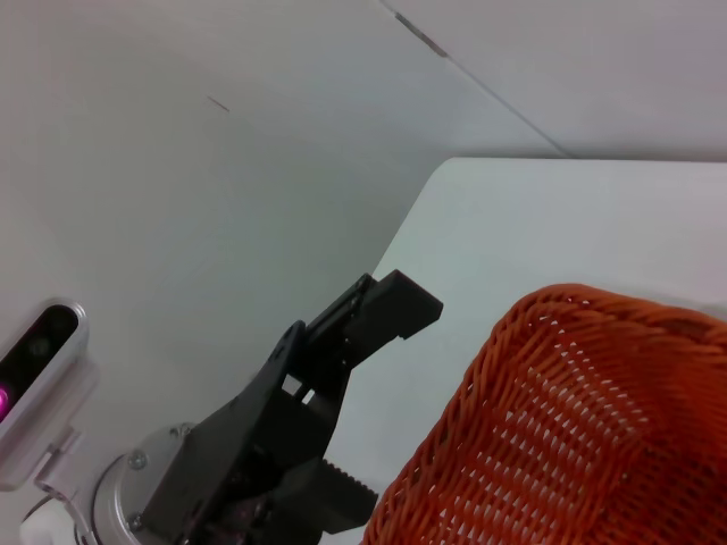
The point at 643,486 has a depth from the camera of 32.4 cm.
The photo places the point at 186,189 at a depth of 88.2 cm.
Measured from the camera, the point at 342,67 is 57.5 cm away.
